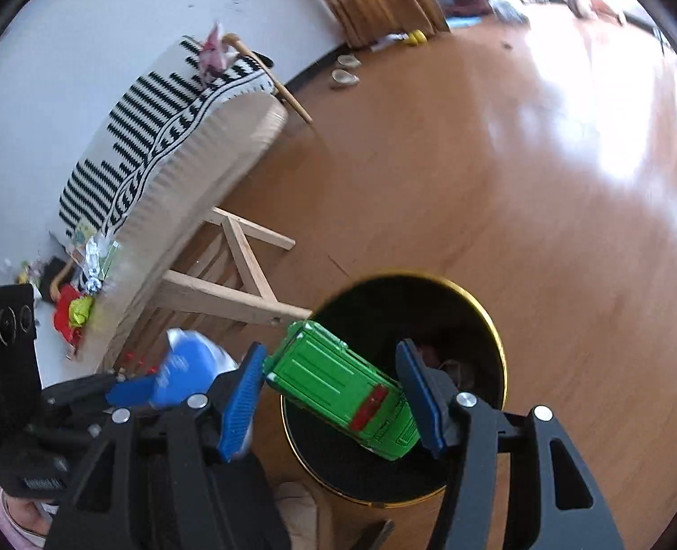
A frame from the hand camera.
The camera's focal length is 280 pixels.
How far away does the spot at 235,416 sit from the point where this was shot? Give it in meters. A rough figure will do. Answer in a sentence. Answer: The spot at 235,416 lies at roughly 0.07 m from the camera.
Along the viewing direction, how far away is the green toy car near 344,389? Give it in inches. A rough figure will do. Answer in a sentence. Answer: The distance between the lens and the green toy car near 344,389 is 4 in.
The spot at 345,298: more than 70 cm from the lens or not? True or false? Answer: False.
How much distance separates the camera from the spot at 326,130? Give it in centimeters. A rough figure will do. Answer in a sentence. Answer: From the viewpoint of this photo, the spot at 326,130 is 112 cm away.
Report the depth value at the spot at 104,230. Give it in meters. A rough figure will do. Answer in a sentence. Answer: The estimated depth of the spot at 104,230 from the camera is 0.94 m.
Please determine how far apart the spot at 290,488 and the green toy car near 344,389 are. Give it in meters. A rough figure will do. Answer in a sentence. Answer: In the real scene, the spot at 290,488 and the green toy car near 344,389 are separated by 0.52 m, point to point.
